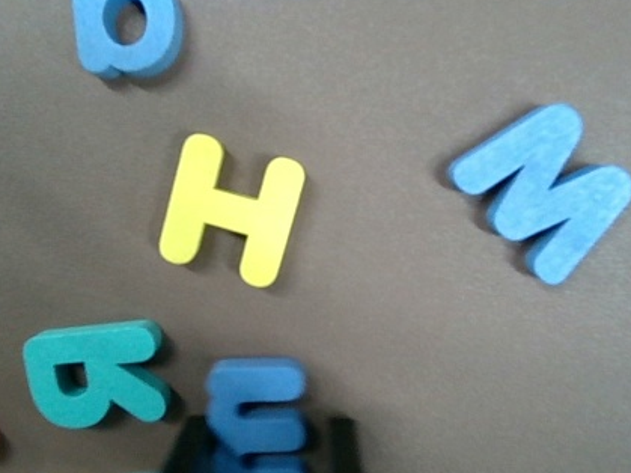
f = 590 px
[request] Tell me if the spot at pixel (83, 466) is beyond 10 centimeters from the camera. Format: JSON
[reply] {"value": true}
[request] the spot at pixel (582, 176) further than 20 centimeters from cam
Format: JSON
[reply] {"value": false}
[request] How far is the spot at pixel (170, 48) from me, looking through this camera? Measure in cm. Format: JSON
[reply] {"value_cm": 13.6}
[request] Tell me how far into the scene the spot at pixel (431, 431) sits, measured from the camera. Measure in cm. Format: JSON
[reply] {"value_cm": 15.5}
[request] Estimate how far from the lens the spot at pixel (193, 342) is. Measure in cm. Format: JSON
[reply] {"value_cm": 15.2}
